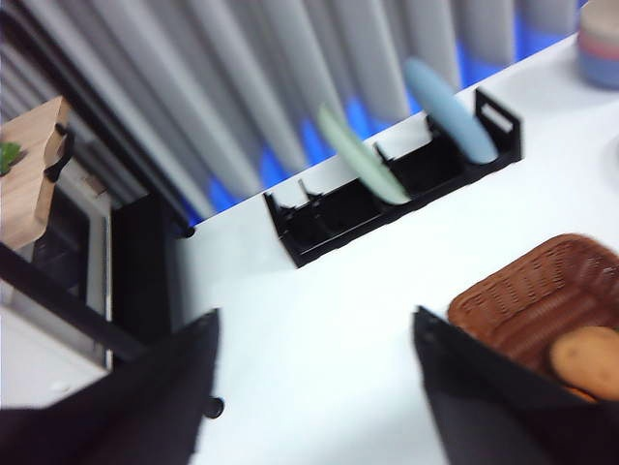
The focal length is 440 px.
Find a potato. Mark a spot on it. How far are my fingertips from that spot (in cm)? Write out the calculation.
Where the fingertips would meet: at (316, 321), depth ≈ 13.3 cm
Potato: at (585, 354), depth ≈ 43.4 cm
Forward = object depth - fingertip depth = 43.4 - 13.3 = 30.1 cm
Right of the fingertips ≈ 26.4 cm
Down from the fingertips ≈ 9.2 cm
Distance = √(forward² + right² + down²) = √(30.1² + 26.4² + 9.2²) = 41.1 cm
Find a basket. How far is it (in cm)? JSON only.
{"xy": [559, 290], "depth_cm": 53.8}
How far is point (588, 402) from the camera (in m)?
0.07
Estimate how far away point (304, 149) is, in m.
0.87
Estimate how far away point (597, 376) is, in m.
0.42
